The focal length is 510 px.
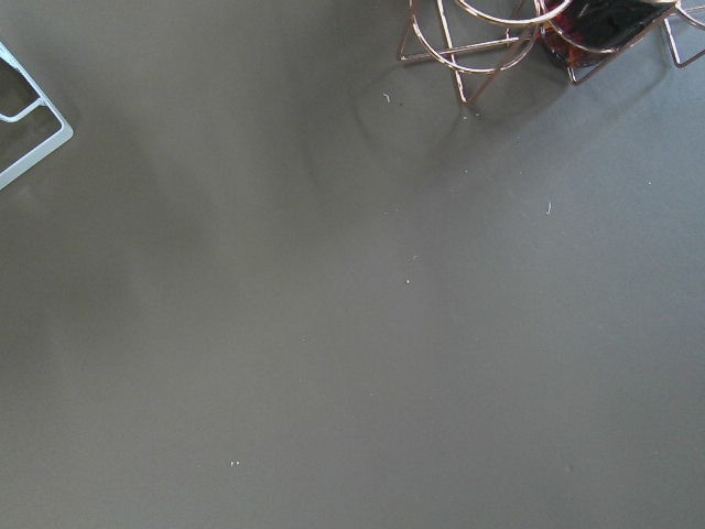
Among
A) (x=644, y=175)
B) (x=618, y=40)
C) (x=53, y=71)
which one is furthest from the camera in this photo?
(x=644, y=175)

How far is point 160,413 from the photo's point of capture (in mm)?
356

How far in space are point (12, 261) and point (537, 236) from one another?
37.8cm

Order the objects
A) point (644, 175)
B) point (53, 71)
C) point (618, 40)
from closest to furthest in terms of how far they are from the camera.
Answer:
point (618, 40)
point (53, 71)
point (644, 175)

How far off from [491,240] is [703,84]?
0.720 ft

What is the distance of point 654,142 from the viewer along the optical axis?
15.81 inches

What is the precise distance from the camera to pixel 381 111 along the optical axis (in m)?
0.386

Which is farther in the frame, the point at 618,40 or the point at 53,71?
the point at 53,71

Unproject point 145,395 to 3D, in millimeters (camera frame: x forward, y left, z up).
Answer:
(356, 144, -89)

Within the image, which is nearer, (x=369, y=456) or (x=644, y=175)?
(x=369, y=456)

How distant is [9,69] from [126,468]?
0.294 m

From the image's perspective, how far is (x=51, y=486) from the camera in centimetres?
34.7

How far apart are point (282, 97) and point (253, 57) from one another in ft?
0.120

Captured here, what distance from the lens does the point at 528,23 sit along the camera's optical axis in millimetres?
278

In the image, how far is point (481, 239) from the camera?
1.260 feet

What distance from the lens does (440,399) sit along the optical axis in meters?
0.373

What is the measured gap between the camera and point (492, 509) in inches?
14.57

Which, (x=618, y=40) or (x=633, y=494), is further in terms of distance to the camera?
(x=633, y=494)

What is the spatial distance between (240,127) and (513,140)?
20.6cm

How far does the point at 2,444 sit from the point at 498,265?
1.214ft

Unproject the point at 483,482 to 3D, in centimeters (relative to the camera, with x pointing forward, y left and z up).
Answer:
(37.1, -9.4, -15.5)

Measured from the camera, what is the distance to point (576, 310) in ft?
1.266

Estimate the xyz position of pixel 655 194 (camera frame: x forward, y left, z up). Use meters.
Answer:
(0.398, -0.236, 0.057)
